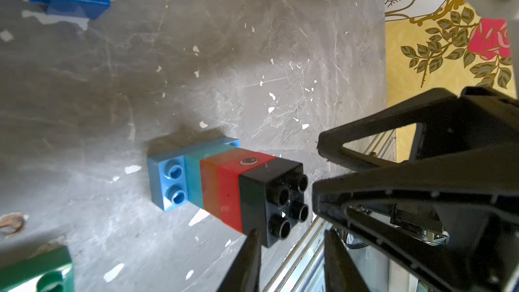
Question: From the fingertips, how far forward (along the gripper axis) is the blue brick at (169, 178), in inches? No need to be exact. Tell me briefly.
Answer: The approach depth from the fingertips to the blue brick at (169, 178) is about 2in.

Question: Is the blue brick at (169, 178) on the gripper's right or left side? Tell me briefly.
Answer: Relative to the end effector, the blue brick at (169, 178) falls on the left.

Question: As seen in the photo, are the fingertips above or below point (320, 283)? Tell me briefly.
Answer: In the photo, the fingertips are above point (320, 283).

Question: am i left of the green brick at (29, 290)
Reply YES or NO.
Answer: NO

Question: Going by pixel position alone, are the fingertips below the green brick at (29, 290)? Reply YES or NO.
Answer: NO.

